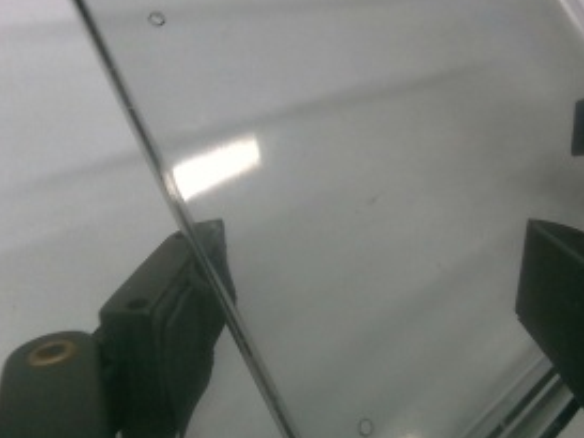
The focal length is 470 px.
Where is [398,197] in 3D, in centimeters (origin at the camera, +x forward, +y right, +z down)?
(17.4, 4.1, -0.8)

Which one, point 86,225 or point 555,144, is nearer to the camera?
point 86,225

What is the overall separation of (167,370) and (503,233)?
15.7cm

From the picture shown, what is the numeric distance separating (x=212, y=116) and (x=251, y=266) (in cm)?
5.7

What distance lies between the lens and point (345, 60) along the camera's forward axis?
20.3 cm

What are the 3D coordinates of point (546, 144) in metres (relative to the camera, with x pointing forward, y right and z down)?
(0.229, 0.131, -0.039)

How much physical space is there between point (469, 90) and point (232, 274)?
0.529 ft

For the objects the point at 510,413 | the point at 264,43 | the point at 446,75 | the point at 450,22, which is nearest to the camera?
the point at 510,413

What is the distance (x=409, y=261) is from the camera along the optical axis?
0.527 ft

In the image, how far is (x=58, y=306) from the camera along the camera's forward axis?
117 millimetres

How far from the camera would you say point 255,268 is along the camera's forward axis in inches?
5.53

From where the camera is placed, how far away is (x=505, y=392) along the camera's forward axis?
147 millimetres

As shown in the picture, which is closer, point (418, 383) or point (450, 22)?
point (418, 383)

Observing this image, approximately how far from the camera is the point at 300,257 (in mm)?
147

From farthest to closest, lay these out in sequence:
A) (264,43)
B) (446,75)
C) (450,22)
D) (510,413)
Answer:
(450,22) → (446,75) → (264,43) → (510,413)

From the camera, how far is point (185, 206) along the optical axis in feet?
0.471

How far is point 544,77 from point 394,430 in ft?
0.750

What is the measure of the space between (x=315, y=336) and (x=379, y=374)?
23 millimetres

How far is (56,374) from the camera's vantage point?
0.061 metres

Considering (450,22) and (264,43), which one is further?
(450,22)

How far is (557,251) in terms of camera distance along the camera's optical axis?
8.3 centimetres

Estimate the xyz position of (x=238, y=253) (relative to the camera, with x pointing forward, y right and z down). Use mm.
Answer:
(141, -16, 10)

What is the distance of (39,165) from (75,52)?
46 mm
